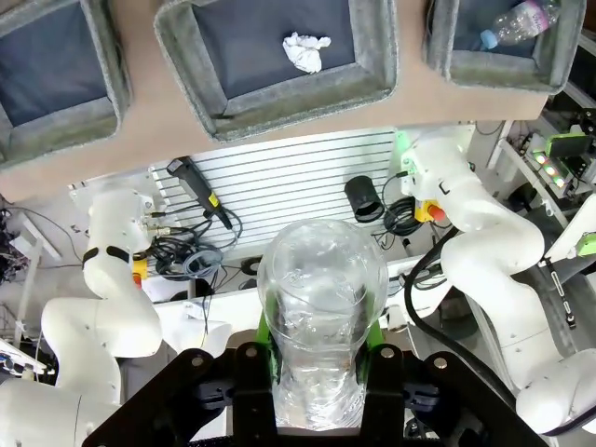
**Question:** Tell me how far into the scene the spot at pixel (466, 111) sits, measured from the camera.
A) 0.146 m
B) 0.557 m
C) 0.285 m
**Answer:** B

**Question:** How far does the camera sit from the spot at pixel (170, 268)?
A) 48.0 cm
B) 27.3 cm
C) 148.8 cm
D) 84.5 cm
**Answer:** D

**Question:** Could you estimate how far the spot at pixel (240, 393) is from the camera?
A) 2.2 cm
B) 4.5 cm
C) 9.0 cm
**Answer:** C

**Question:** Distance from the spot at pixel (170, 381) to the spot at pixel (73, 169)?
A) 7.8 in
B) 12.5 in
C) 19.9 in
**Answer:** C

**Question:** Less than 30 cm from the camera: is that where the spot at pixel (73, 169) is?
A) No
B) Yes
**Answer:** A

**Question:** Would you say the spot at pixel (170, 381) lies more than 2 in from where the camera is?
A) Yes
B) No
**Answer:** A

